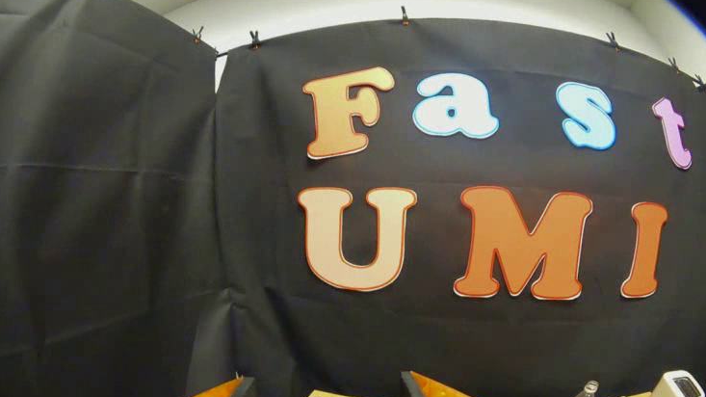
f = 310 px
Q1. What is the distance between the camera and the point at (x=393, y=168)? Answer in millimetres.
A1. I'd estimate 849 millimetres.

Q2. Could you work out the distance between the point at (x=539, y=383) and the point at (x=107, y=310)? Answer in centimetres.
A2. Roughly 113.1 centimetres.

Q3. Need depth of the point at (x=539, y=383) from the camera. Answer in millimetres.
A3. About 606 millimetres from the camera.

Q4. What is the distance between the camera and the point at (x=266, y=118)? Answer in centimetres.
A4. It's about 98.7 centimetres away.

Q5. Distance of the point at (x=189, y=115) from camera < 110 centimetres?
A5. yes

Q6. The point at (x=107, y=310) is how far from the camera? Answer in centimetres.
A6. Close to 45.7 centimetres.

